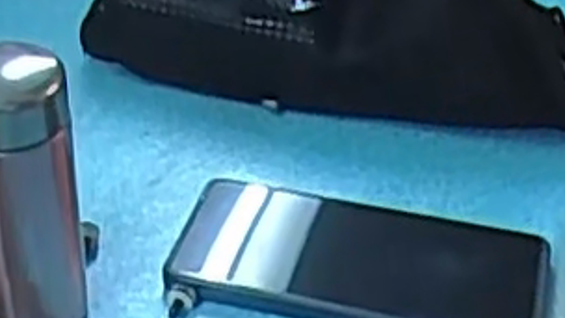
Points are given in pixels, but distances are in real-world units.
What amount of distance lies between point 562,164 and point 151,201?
0.719 feet

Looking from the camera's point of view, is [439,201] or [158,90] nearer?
[439,201]

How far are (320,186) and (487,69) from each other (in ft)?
0.420

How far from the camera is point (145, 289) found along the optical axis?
0.523 metres

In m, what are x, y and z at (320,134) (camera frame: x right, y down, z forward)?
(0.021, -0.013, 0.641)

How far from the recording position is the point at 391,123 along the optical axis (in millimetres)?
648

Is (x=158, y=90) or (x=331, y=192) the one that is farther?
(x=158, y=90)

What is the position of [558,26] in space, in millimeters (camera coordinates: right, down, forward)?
(151, -72, 640)

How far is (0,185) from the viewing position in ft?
1.449

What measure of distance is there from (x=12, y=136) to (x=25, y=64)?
34 millimetres

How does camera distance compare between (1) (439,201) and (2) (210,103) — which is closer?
(1) (439,201)

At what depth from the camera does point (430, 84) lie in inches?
25.30

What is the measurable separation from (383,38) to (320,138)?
0.065m

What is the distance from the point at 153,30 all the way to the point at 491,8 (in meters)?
0.186

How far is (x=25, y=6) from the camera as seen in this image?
0.655 meters

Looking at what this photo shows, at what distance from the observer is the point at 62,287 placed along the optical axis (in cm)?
49.0

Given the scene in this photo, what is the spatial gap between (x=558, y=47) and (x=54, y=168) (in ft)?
1.042

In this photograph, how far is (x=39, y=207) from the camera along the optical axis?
1.508 ft

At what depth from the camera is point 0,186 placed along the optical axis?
1.451 ft

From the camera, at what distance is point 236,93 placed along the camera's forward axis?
0.652 meters

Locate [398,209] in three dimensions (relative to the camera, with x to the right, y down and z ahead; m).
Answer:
(0.058, 0.025, 0.574)
